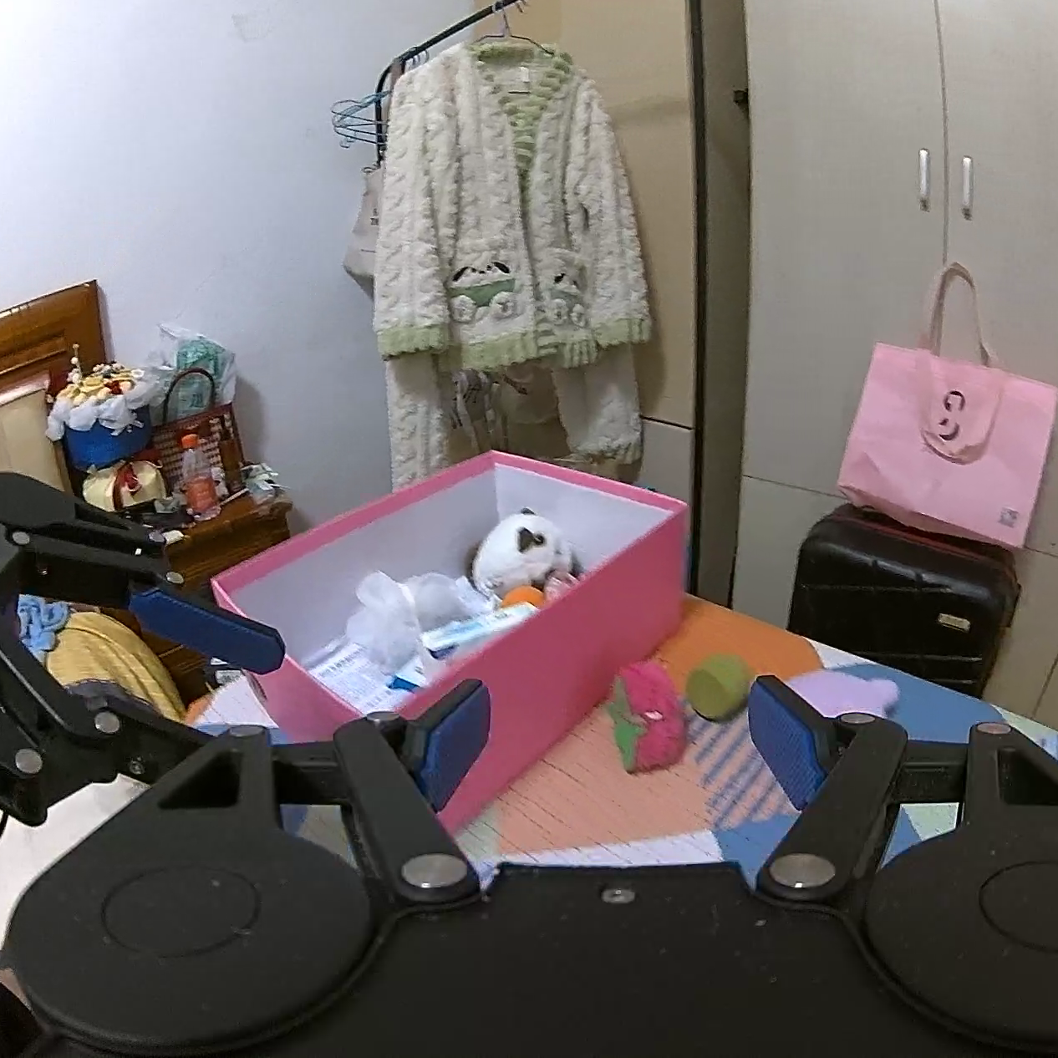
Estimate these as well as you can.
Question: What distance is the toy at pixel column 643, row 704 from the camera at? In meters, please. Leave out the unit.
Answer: 0.366

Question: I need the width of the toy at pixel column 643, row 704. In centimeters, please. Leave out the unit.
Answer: 4.4

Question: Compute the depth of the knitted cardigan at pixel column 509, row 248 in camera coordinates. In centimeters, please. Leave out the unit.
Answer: 101.8

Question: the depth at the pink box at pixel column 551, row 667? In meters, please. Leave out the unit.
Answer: 0.364

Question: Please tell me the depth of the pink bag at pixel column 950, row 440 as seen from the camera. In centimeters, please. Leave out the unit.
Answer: 84.7

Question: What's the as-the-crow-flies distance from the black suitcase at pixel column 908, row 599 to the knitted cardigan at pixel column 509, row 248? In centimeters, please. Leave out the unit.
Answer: 90.0

